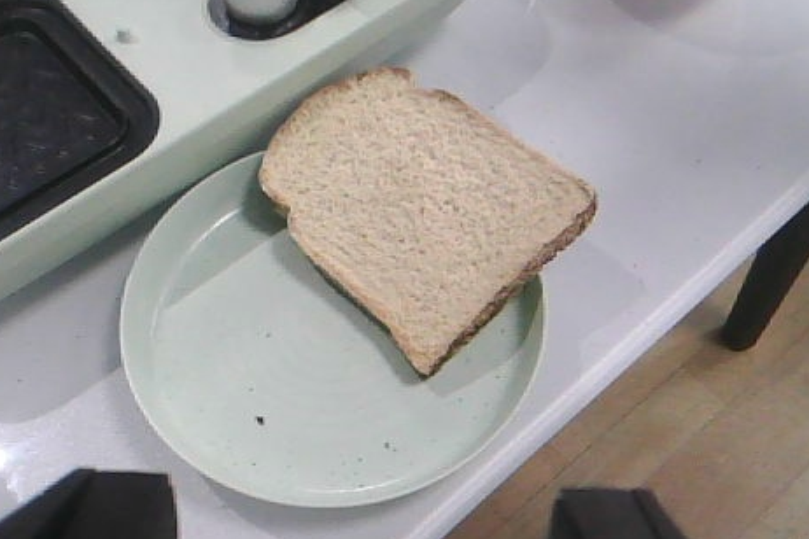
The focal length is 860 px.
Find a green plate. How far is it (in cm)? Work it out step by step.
Position in the image: (260, 373)
Edge pixels: (131, 270), (494, 433)
Span in the image = sqrt((494 - 131)^2 + (433 - 270)^2) = 398 px
Physical span: about 17.5 cm
Depth = focal length * physical span / span in the image = 860 * 17.5 / 398 = 37.8 cm
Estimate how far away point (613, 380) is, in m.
0.383
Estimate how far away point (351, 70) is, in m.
0.424
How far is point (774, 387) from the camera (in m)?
1.202
